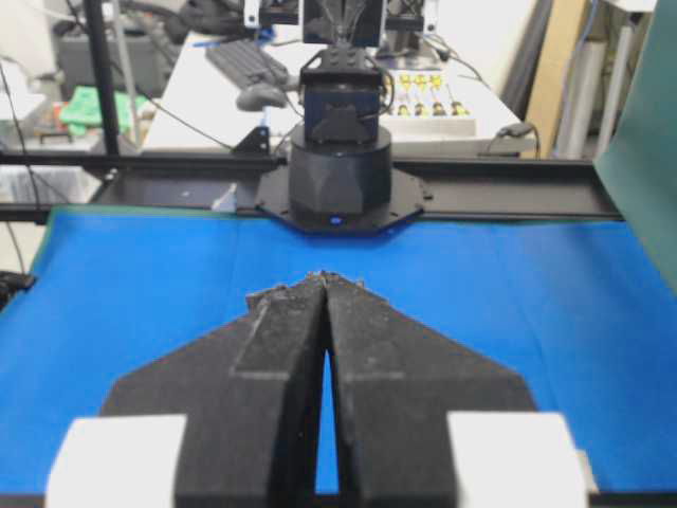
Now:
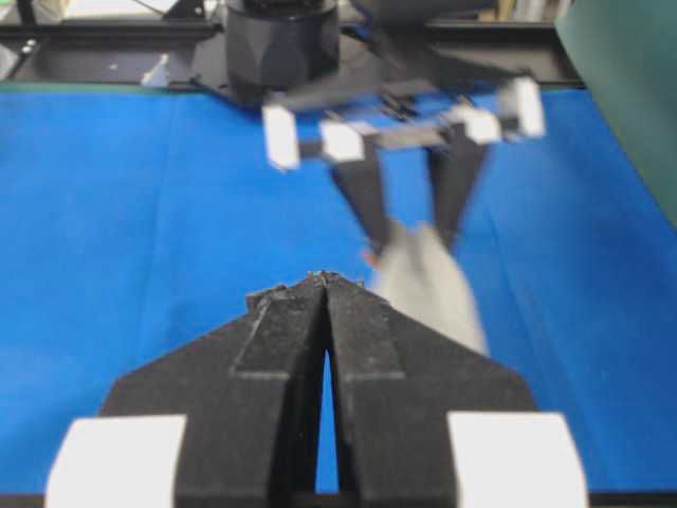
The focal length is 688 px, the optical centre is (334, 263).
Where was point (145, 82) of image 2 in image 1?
[215, 207]
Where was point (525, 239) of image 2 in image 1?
[567, 359]
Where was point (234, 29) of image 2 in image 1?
[296, 162]
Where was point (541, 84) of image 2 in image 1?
[578, 215]
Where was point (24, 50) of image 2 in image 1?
[107, 177]
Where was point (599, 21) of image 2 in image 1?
[633, 160]
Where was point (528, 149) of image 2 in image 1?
[569, 275]
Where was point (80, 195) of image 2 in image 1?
[152, 306]
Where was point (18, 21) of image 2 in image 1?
[103, 153]
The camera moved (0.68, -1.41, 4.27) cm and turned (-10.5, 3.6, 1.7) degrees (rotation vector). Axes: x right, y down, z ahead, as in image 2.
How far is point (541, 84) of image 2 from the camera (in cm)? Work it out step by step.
Match in image 1: (578, 215)
Lens distortion: small
Corrected for the turn = (578, 215) rotated by (10.5, -3.6, -1.7) degrees = (534, 81)
Parallax in x = 534 - 541 = -7 px, too small to triangulate
Depth: about 81.2 cm
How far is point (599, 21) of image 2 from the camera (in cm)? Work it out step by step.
Match in image 1: (633, 160)
Lens distortion: small
Corrected for the turn = (633, 160) rotated by (10.5, -3.6, -1.7) degrees = (590, 22)
Parallax in x = 590 - 599 = -9 px, too small to triangulate
Depth: about 75.2 cm
